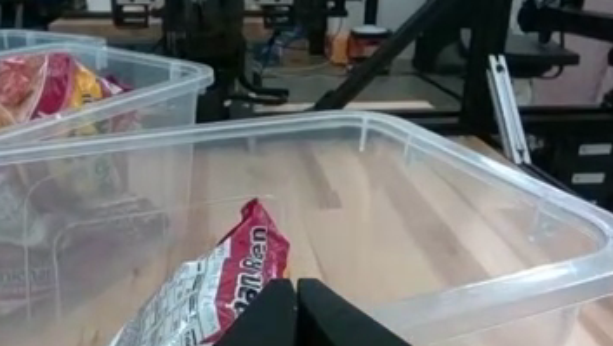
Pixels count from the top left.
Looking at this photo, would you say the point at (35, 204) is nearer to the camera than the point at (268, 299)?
no
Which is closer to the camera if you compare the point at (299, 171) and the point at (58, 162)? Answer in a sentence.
Depth-wise, of the point at (299, 171) and the point at (58, 162), the nearer is the point at (58, 162).
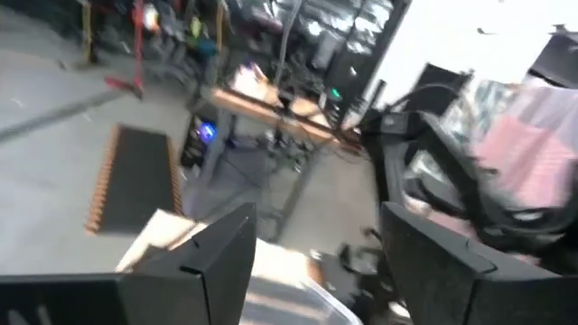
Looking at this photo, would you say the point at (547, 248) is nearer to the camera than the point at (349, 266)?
yes
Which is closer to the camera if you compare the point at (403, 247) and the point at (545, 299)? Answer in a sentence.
Depth-wise, of the point at (403, 247) and the point at (545, 299), the nearer is the point at (545, 299).
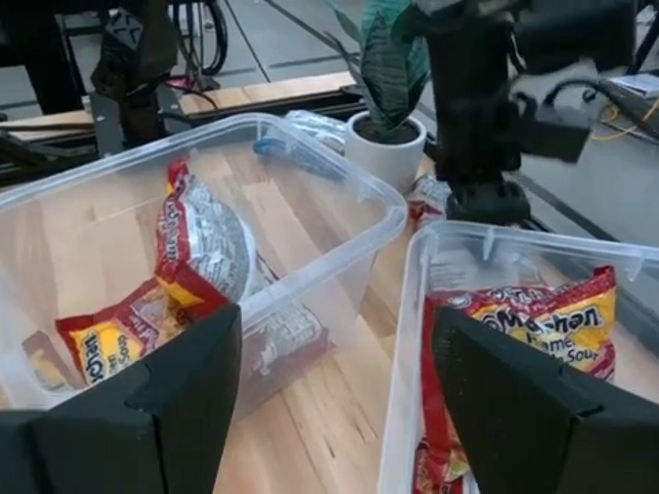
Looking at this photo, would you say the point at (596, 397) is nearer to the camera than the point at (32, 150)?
yes
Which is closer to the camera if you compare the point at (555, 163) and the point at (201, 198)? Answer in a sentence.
Depth-wise, of the point at (555, 163) and the point at (201, 198), the nearer is the point at (201, 198).
